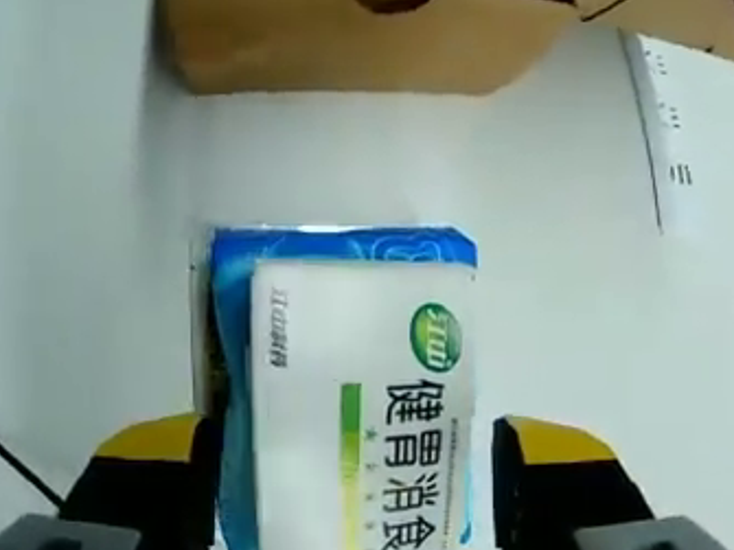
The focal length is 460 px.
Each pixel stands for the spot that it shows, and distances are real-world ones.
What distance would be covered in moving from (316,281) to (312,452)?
0.152 feet

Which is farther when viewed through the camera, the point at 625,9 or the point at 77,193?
the point at 77,193

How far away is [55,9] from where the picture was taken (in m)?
0.182

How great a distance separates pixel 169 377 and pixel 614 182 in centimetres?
27.0

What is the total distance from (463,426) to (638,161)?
0.228 meters

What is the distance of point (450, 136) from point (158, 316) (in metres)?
0.169

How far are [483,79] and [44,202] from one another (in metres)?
0.226

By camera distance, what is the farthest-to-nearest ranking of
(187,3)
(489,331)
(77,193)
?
(489,331) > (77,193) > (187,3)

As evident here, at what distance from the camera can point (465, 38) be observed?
0.543ft

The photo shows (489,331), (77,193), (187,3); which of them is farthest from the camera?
(489,331)

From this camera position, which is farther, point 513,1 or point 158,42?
point 158,42

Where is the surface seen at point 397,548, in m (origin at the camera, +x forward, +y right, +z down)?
(0.124, 0.011, 0.085)

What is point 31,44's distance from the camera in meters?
0.179

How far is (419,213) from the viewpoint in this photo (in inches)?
8.83

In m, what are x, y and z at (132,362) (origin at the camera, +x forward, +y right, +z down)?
(0.194, -0.108, 0.044)

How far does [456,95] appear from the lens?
0.753 ft

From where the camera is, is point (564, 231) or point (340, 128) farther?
point (564, 231)

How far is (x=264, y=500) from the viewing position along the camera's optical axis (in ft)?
0.376

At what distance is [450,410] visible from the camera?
0.128 meters

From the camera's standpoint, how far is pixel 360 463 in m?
0.121

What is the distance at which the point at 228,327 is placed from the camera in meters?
0.151

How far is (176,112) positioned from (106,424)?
0.156m

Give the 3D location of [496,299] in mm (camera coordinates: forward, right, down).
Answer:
(232, 67, 13)
